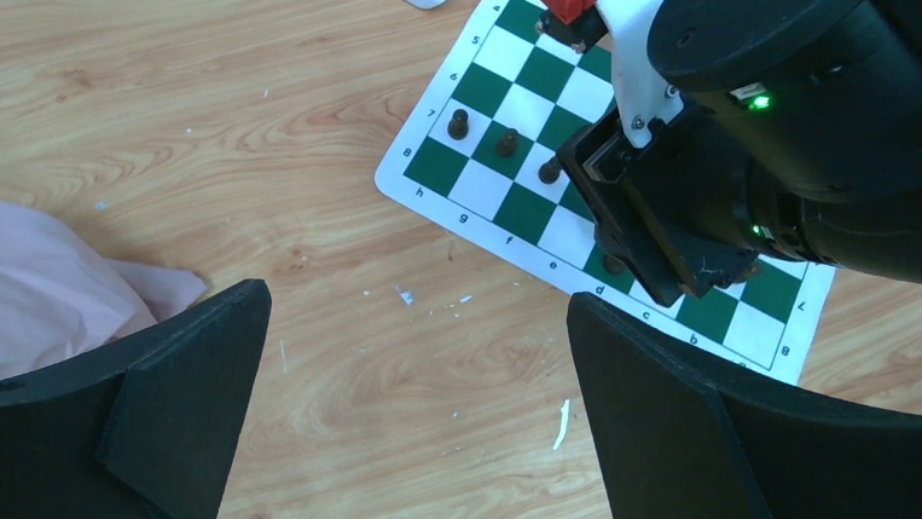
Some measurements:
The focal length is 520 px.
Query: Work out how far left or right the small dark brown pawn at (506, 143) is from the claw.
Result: right 61 mm
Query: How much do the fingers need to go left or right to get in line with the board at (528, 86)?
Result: right 83 mm
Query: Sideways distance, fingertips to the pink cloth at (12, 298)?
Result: left 201 mm
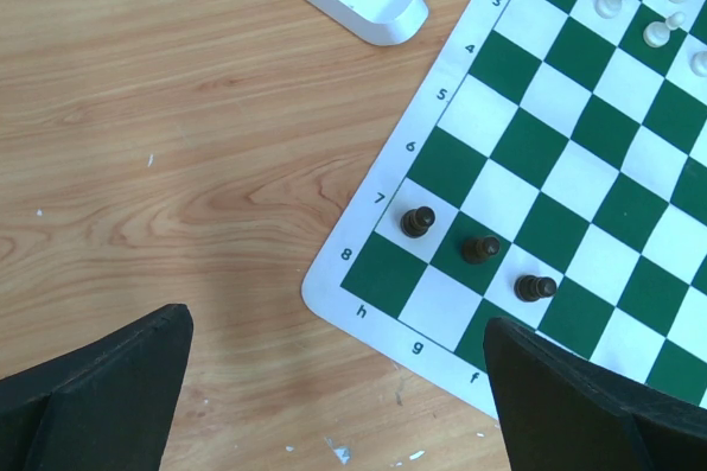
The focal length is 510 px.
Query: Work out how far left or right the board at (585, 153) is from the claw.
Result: right 150 mm
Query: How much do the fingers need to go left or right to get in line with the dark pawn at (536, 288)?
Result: right 107 mm
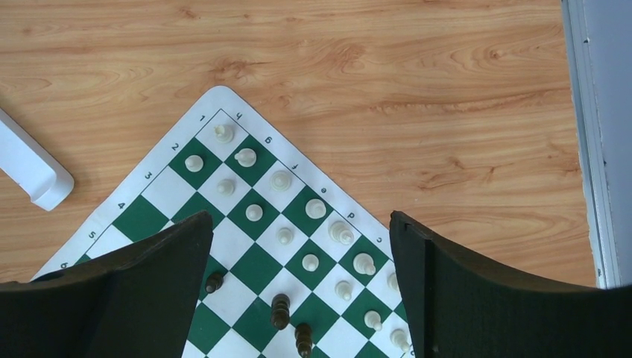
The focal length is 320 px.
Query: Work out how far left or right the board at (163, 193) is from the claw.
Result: left 137 mm
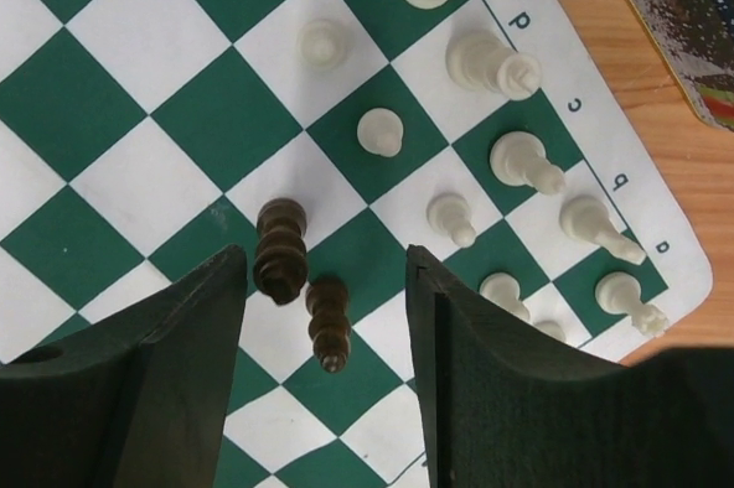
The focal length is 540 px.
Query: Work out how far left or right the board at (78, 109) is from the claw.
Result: left 83 mm
